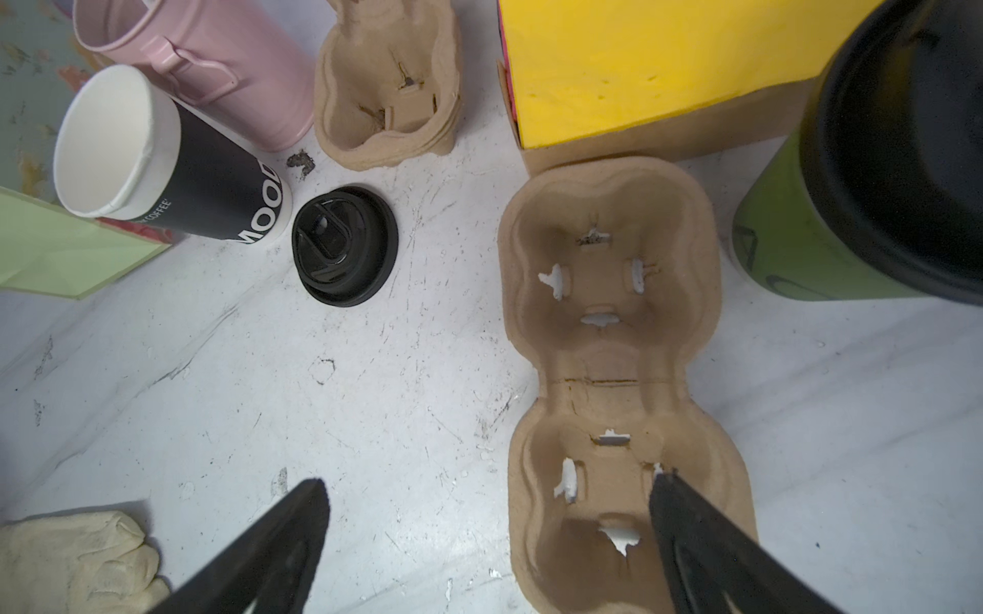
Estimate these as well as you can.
In this view, are the fingertips located to the right of the brown cup carrier at column 612, row 346? -> No
right or left: where does the brown cup carrier at column 612, row 346 have to go to get to the takeout coffee at column 797, row 239? -> Right
To get to the takeout coffee at column 797, row 239, what vertical direction in the photo does the brown cup carrier at column 612, row 346 need to move in? -> Up
If the gripper moves 0.05 m straight forward, do its fingertips undershoot the position level with the brown cup carrier at column 612, row 346? -> Yes
